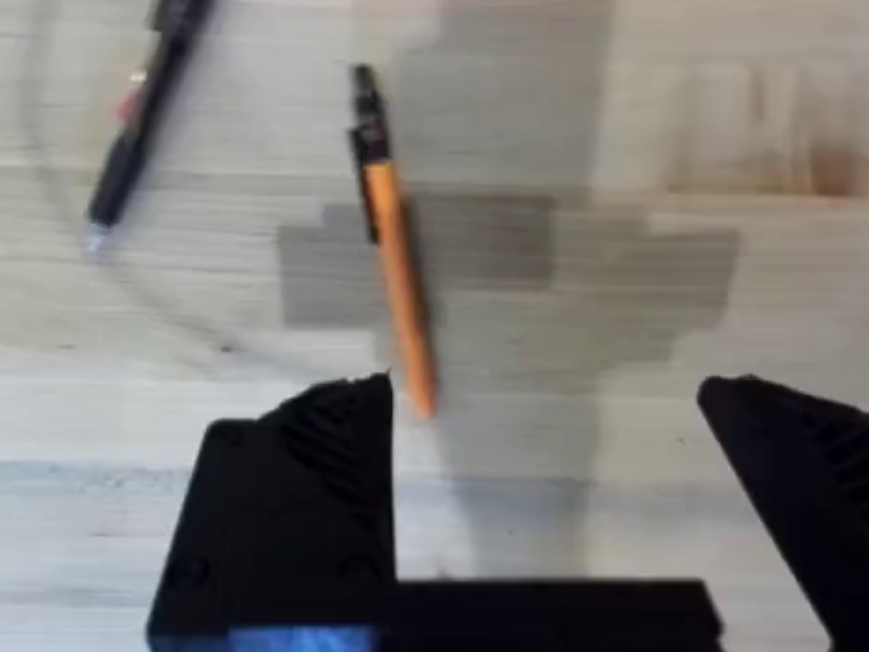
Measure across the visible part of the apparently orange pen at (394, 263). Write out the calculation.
Real size ≈ 14.6 cm
Opposite edges: (355, 66), (425, 418)
Size in pixels = sqrt((425 - 355)^2 + (418 - 66)^2) = 359 px
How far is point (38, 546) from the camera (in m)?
0.339
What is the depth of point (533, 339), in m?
0.289
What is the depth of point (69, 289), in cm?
28.0
